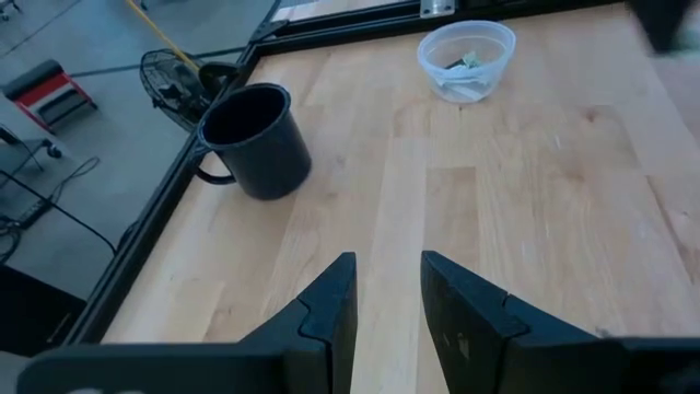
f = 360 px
<question>Please report the distance between the lens and the spot at 429,155. Answer in a sentence.</question>
<answer>The spot at 429,155 is at a depth of 380 millimetres.</answer>
<question>Find the distance between the spot at 19,197 and the camera. Answer in a sentence.</question>
<answer>From where the picture was taken, the spot at 19,197 is about 2264 millimetres away.</answer>
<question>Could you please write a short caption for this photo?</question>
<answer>A robot gripper reaches over a wooden tabletop holding a dark mug and a clear plastic container.</answer>
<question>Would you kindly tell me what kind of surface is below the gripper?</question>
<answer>It is a light wooden tabletop with a visible plank pattern.</answer>
<question>What is the direct line distance between the spot at 19,197 and the dark mug seen at 254,140? Answer in a sentence.</question>
<answer>Measured point to point, the spot at 19,197 and the dark mug seen at 254,140 are 2829 millimetres apart.</answer>
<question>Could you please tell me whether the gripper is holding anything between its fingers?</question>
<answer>No, nothing is held.</answer>
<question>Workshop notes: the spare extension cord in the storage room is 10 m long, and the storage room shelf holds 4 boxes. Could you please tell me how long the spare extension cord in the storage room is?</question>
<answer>The spare extension cord in the storage room is 10 m long.</answer>
<question>Depth-wise, which is further back, the dark mug seen at 254,140 or the spot at 92,177? Answer in a sentence.</question>
<answer>Of the dark mug seen at 254,140 and the spot at 92,177, the more remote from the camera is the spot at 92,177.</answer>
